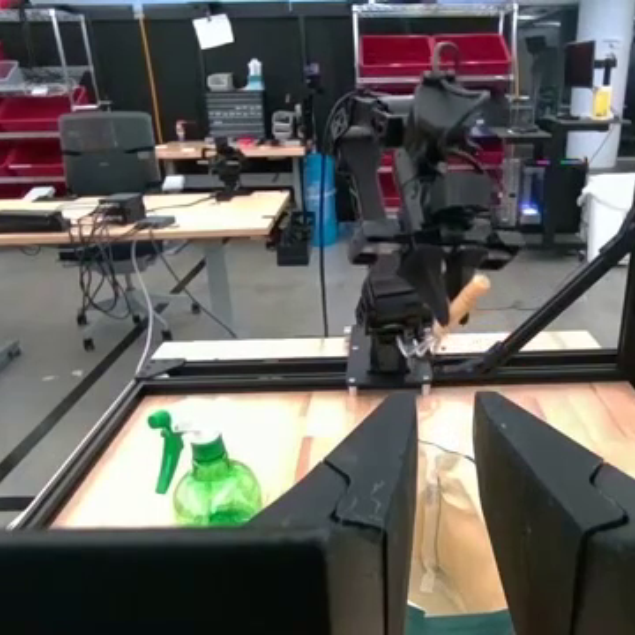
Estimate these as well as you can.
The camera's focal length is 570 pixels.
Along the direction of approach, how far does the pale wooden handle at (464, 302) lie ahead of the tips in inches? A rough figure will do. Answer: 17 in
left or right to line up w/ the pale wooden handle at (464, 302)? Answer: right
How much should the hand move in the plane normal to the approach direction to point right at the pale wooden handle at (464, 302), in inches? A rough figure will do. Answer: 2 in right and 5 in down
